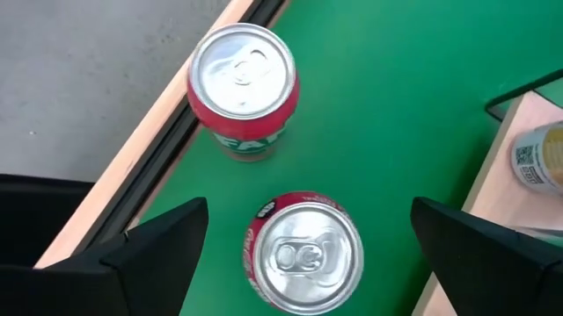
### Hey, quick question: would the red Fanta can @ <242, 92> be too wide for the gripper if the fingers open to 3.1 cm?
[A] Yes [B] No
A

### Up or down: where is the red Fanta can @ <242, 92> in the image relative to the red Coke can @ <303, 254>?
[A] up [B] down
A

